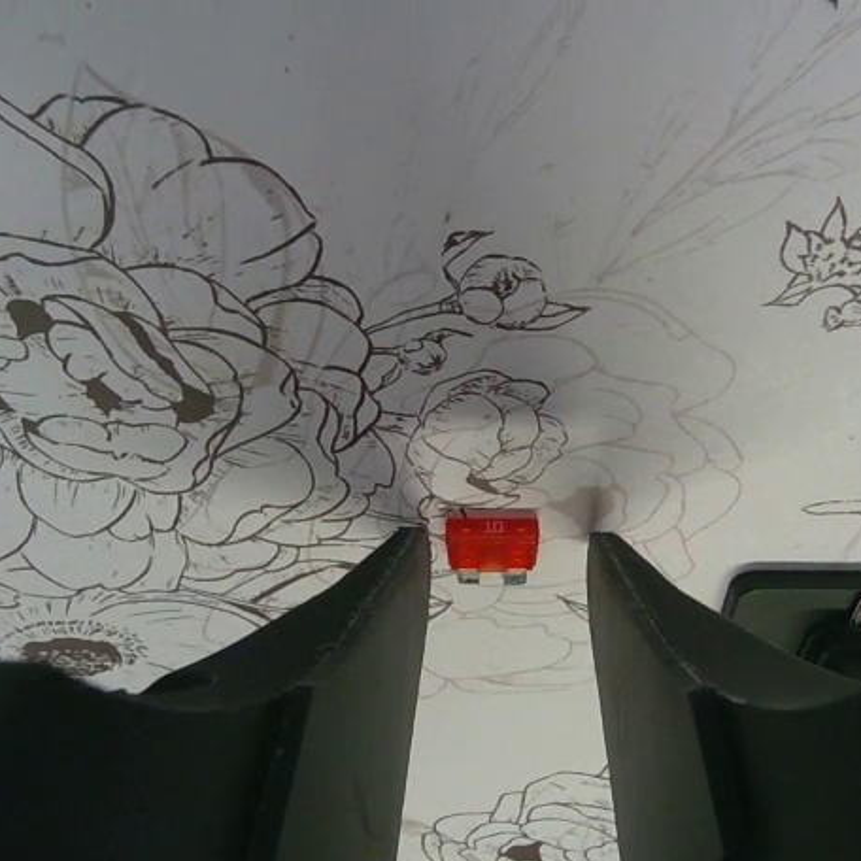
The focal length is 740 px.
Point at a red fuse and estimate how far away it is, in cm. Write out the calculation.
Location: (493, 542)
Endpoints: (448, 547), (537, 547)
Apparent span = 537 - 448 = 89 px
Physical span ~ 1.8 cm
Depth = focal length * physical span / apparent span = 740 * 1.8 / 89 = 15.0 cm
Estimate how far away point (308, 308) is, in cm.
12.2
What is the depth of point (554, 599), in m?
0.168
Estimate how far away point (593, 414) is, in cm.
13.7
